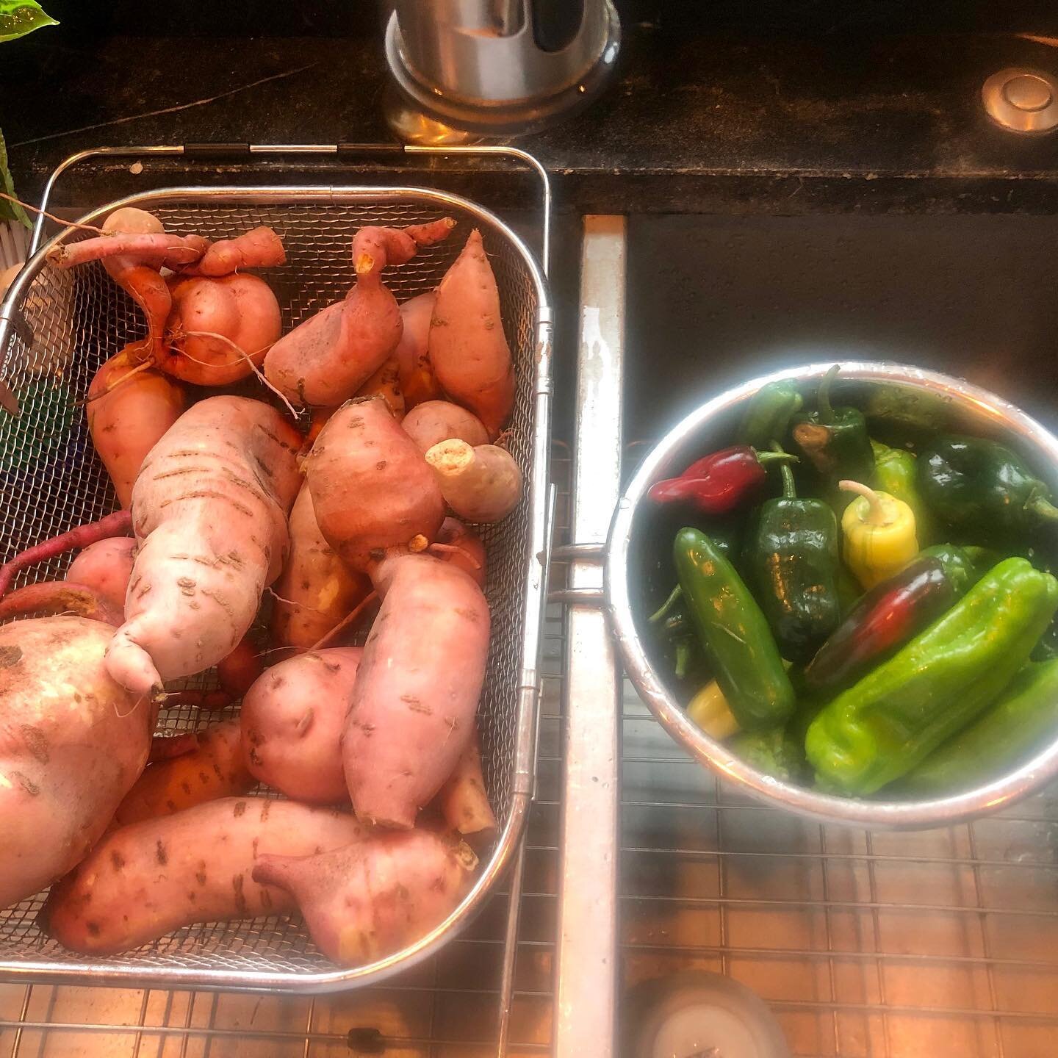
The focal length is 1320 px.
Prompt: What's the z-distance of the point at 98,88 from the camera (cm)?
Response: Around 85.1 cm

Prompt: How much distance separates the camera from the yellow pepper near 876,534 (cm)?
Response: Around 68.2 cm

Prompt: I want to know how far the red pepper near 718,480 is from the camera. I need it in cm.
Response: Around 69.8 cm

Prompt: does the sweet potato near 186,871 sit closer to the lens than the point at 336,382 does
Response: Yes

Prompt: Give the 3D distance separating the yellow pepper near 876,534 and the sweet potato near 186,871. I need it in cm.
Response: Around 38.4 cm

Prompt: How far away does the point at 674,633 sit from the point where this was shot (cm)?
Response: Around 69.9 cm

